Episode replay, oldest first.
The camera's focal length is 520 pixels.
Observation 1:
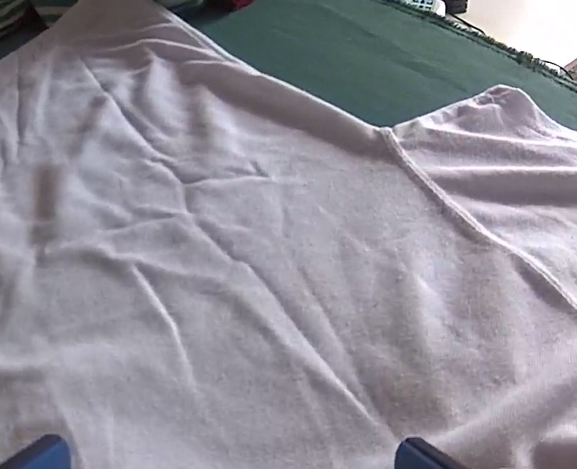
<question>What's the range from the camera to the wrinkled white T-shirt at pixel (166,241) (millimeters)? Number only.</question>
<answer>248</answer>
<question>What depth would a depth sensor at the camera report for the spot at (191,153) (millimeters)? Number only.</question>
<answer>296</answer>
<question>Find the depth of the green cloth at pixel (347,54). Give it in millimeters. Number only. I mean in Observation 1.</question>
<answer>375</answer>
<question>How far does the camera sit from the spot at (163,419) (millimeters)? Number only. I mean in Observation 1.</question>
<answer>181</answer>
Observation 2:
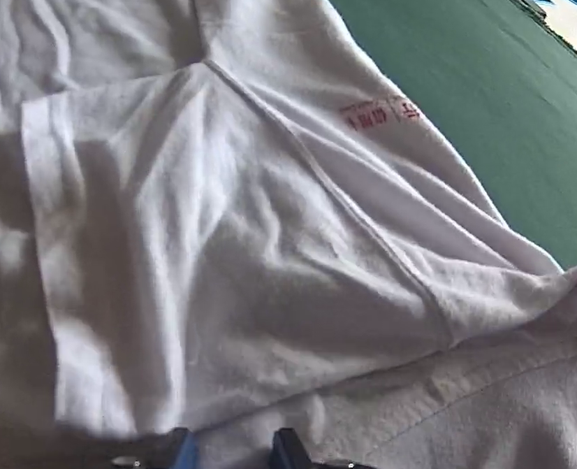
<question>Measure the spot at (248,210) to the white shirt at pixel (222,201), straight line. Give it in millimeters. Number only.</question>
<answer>12</answer>
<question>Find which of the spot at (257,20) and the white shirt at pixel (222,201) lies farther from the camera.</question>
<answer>spot at (257,20)</answer>
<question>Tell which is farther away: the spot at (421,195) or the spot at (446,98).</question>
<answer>spot at (446,98)</answer>
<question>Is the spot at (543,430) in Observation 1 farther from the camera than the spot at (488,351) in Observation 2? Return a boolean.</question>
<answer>False</answer>
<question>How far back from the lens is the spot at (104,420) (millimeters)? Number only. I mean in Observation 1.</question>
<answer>181</answer>
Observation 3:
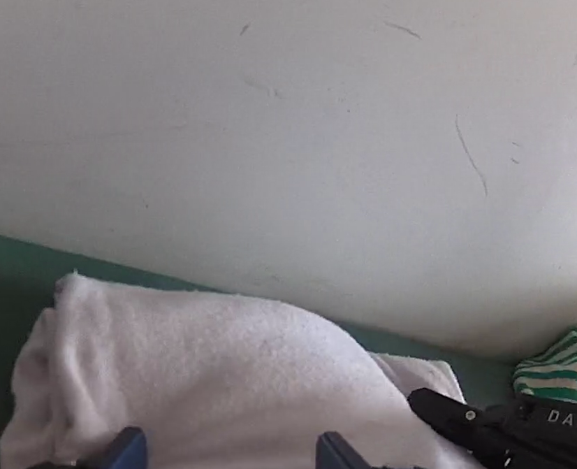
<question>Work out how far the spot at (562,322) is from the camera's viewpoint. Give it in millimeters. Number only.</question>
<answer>421</answer>
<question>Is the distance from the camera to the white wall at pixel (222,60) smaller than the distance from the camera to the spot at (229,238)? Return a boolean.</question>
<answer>True</answer>
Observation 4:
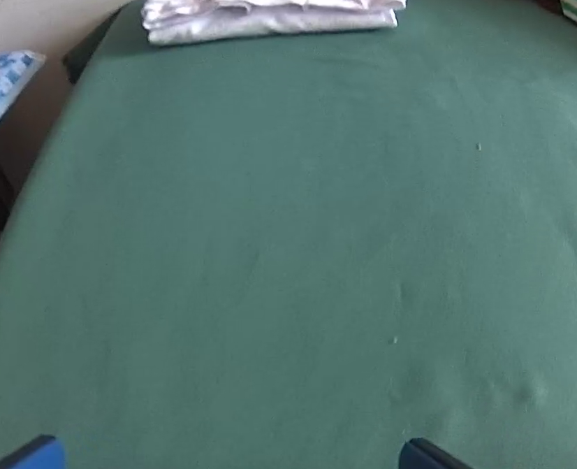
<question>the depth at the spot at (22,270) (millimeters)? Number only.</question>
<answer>282</answer>
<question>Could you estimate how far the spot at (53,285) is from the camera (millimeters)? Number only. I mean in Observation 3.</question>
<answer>217</answer>
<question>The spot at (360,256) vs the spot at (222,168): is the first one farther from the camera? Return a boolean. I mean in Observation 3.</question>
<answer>True</answer>
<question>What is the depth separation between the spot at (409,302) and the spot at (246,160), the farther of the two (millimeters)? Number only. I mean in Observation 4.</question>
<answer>88</answer>
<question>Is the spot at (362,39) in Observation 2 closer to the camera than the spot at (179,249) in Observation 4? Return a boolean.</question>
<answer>False</answer>
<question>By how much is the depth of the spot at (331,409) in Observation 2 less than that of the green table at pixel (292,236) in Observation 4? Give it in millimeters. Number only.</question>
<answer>115</answer>
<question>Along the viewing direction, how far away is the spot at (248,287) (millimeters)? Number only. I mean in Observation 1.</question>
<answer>224</answer>
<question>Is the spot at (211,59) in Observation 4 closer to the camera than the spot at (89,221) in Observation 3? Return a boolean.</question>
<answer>False</answer>
